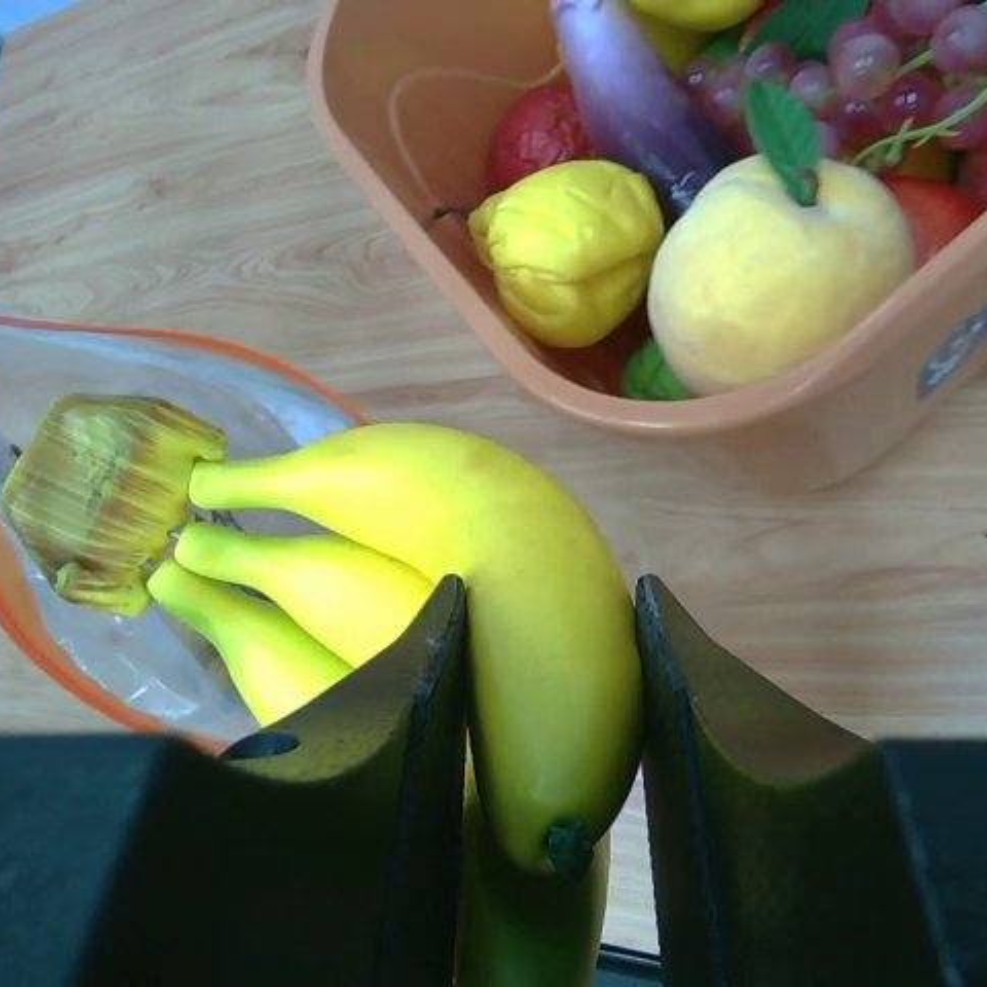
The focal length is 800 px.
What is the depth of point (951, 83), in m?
0.240
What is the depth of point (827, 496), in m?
0.353
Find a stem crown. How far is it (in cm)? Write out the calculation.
Location: (112, 494)
Edges: (54, 588), (151, 397)
Size in pixels = sqrt((151 - 54)**2 + (588 - 397)**2) = 214 px
Physical size ~ 5.4 cm
Depth = focal length * physical size / size in pixels = 800 * 5.4 / 214 = 20.2 cm
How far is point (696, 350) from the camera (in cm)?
23.0
